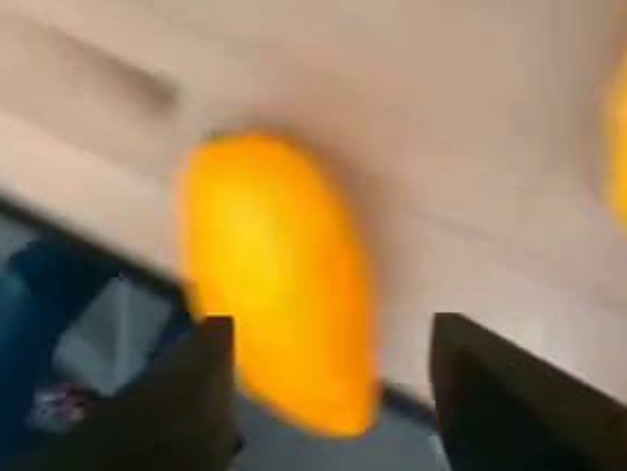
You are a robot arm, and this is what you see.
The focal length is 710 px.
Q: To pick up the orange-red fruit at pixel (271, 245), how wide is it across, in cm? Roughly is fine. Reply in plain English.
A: Width-wise, the orange-red fruit at pixel (271, 245) comes in at 6 cm.
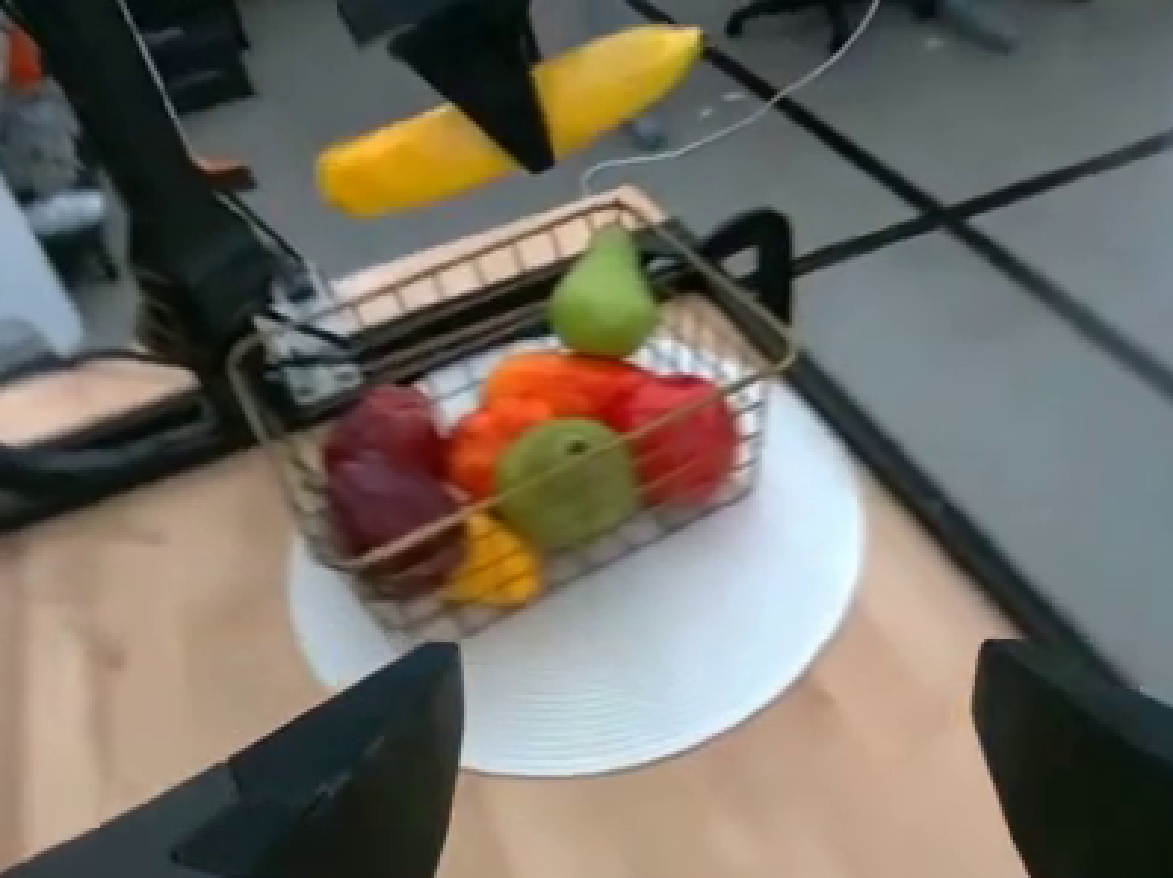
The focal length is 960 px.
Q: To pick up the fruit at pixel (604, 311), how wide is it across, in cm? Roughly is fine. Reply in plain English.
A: Width-wise, the fruit at pixel (604, 311) comes in at 6 cm.
